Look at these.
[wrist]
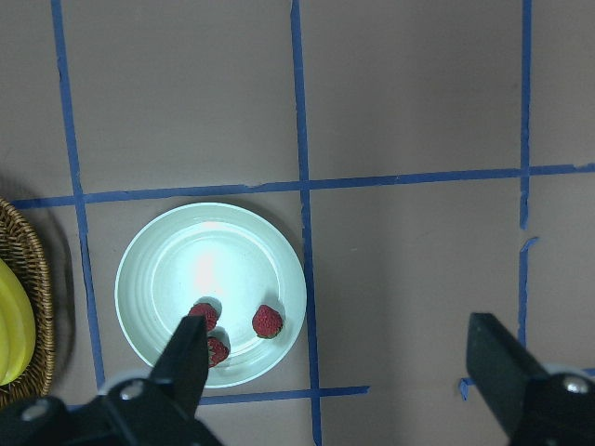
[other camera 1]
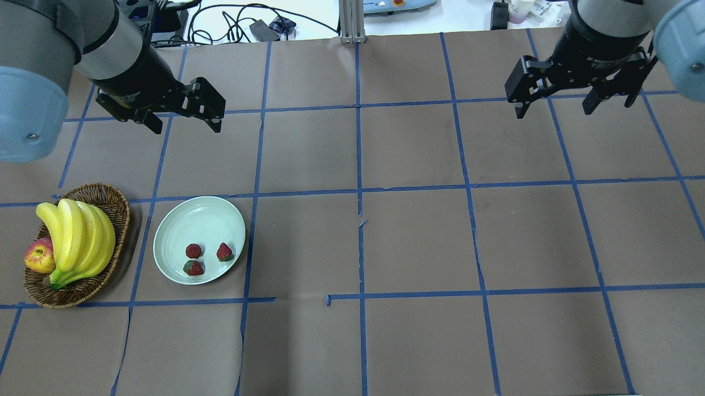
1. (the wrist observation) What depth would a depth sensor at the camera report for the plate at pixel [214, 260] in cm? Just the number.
46.2
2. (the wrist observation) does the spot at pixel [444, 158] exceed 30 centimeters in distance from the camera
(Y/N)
Y
